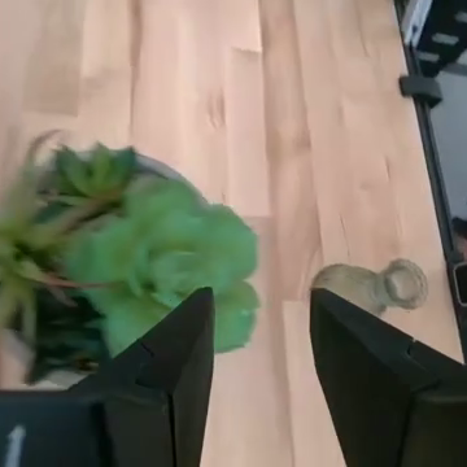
Projected onto the approach axis, the distance from the fingertips to the plant located at 132,260 comes to 0.079 m.
Relative to my fingers, the plant located at 132,260 is on my left.
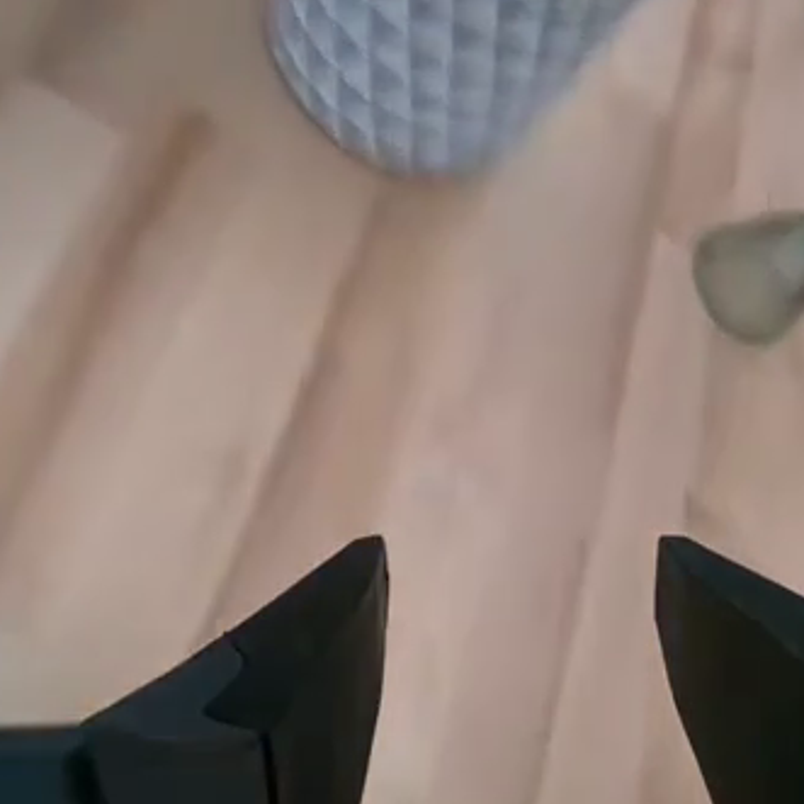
Projected onto the approach axis, the distance from the fingertips to the white patterned bowl located at 428,74 comes to 0.218 m.
Relative to my fingers, the white patterned bowl located at 428,74 is on my left.
